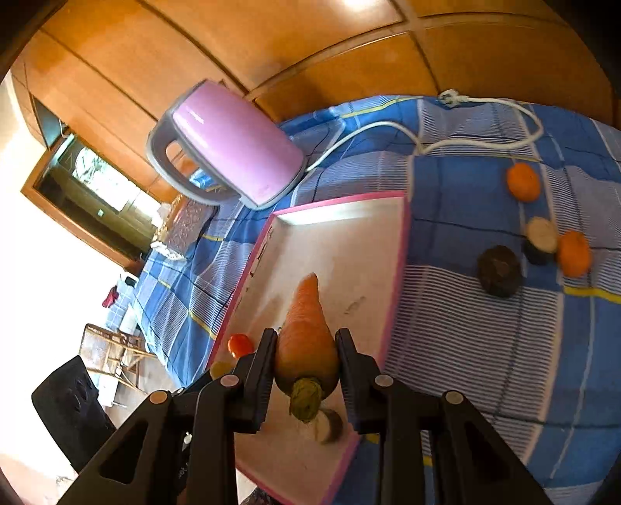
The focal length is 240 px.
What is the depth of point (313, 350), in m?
0.096
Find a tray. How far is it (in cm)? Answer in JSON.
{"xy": [350, 241], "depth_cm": 25.1}
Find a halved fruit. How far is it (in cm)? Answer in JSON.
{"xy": [328, 426], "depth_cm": 14.5}
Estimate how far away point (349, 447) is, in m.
0.128
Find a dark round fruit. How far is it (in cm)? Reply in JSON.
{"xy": [498, 270], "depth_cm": 13.6}
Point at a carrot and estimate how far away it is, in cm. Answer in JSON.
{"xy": [307, 329], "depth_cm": 10.4}
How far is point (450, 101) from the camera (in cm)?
25.5
